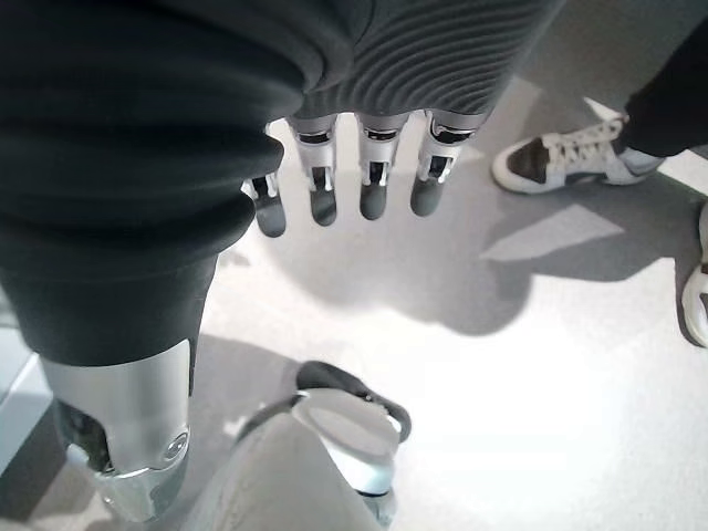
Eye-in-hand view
1. Where in the image do you see a grey floor, and how far from the camera (in inches)?
(x=531, y=365), 20.3 inches
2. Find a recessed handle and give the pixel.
The camera can't see the recessed handle from here.
